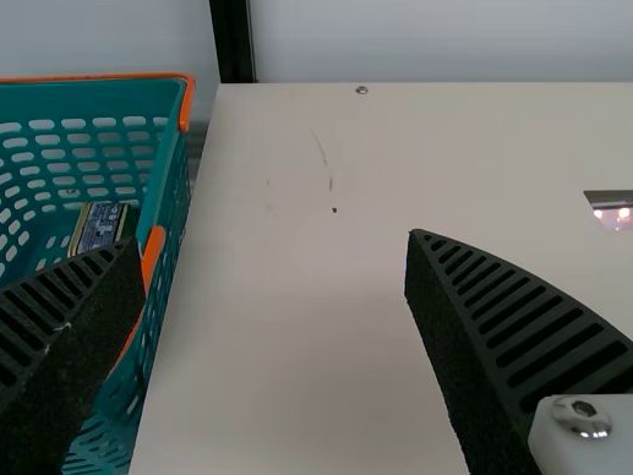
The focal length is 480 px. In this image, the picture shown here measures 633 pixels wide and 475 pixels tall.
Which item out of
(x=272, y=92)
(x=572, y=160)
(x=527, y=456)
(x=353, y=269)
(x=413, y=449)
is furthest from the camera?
(x=272, y=92)

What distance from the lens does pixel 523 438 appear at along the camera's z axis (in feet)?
0.232

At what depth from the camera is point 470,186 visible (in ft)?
1.454

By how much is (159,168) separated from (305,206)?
129 millimetres

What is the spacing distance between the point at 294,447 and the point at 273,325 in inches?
3.45

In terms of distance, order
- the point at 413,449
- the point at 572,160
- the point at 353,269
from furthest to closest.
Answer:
the point at 572,160 > the point at 353,269 > the point at 413,449

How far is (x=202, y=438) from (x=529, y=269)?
274 millimetres

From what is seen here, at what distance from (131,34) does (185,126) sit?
0.807ft

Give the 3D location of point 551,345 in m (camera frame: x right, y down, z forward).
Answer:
(0.042, 0.020, 0.086)

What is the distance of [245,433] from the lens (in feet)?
0.947

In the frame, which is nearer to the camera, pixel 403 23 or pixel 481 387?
pixel 481 387

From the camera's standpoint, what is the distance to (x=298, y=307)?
13.82 inches

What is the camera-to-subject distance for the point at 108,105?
48.9 cm

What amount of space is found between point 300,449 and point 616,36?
0.600 m

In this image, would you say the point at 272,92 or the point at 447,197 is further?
the point at 272,92

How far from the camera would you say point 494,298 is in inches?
3.94

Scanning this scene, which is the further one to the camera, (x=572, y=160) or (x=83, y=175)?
(x=83, y=175)

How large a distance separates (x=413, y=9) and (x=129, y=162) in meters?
0.370

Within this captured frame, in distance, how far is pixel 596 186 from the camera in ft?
1.466

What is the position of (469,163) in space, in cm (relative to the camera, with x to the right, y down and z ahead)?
(14.8, -7.2, 46.7)

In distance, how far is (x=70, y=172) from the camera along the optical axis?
0.548 meters

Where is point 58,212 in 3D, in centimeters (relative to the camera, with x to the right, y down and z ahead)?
(-32.0, -3.1, 58.3)

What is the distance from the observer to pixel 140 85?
1.555ft
